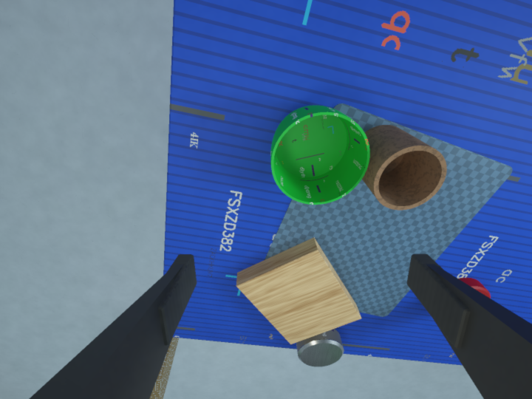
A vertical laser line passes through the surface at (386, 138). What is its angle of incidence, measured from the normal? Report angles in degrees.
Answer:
90
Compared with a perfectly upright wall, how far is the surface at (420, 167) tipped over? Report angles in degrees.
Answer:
0
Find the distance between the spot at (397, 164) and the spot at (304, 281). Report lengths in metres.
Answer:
0.21
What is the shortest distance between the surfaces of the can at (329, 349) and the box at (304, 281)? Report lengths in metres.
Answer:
0.01
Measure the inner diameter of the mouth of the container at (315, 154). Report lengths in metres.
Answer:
0.09
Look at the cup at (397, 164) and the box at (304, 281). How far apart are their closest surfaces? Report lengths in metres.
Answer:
0.11
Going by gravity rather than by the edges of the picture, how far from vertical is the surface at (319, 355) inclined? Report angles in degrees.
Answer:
90
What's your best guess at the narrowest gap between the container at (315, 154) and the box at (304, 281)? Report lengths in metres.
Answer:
0.10
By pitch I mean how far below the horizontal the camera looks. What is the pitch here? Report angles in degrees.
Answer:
60
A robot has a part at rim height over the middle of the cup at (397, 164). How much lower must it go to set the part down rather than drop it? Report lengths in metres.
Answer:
0.07
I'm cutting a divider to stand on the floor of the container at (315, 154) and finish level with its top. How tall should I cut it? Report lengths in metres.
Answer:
0.05
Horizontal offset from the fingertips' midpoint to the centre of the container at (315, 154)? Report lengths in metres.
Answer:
0.05
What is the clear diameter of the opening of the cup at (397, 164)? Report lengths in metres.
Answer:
0.06
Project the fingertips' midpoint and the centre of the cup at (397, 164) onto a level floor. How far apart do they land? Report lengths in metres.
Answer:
0.14
